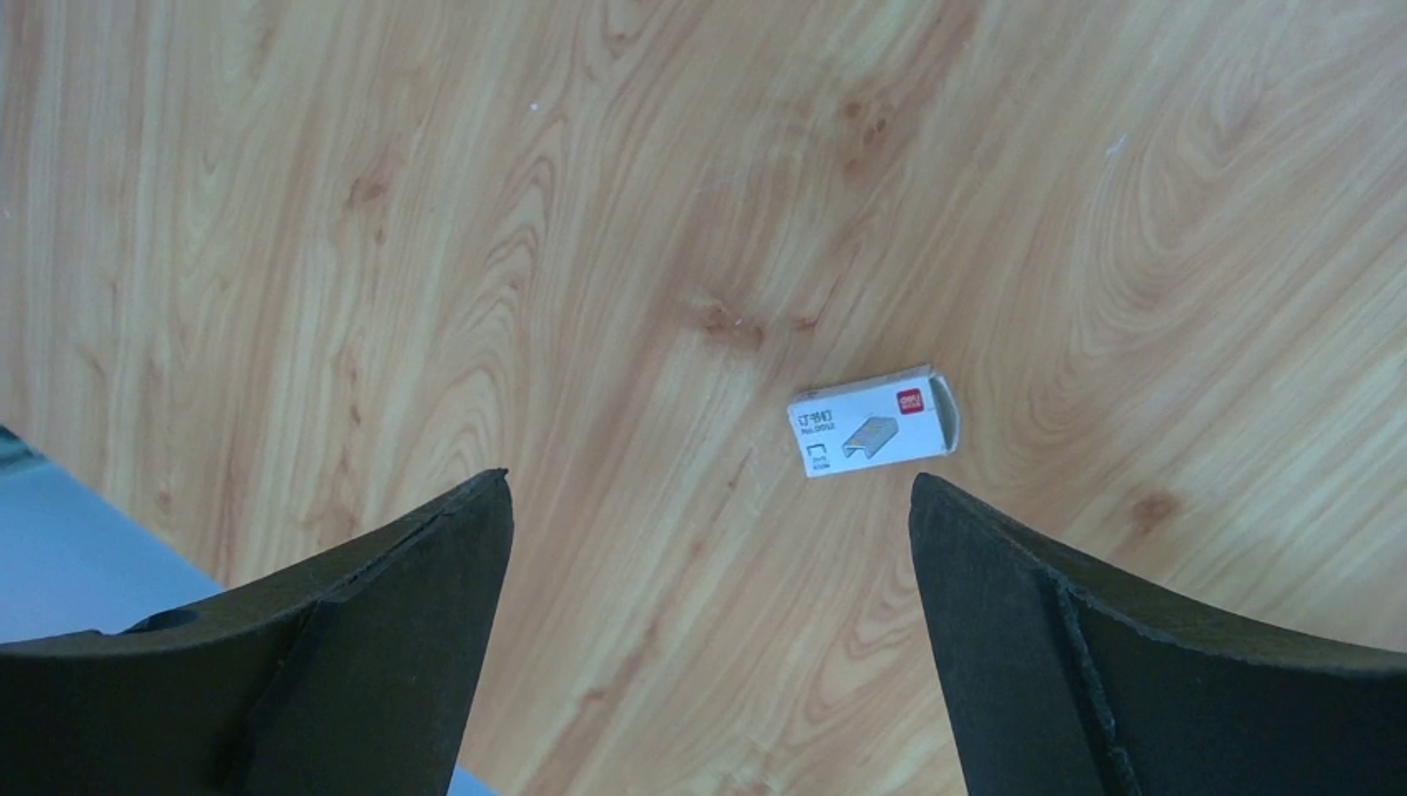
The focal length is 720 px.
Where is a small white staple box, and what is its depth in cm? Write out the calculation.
Pixel: (876, 422)
Edges: (798, 440), (955, 405)
Span in the image = sqrt((955 - 798)^2 + (440 - 405)^2) = 161 px
Real span ≈ 5.8 cm
Depth = focal length * real span / span in the image = 720 * 5.8 / 161 = 25.9 cm
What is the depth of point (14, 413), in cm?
47.1
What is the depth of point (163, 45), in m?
0.340
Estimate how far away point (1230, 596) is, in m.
0.254
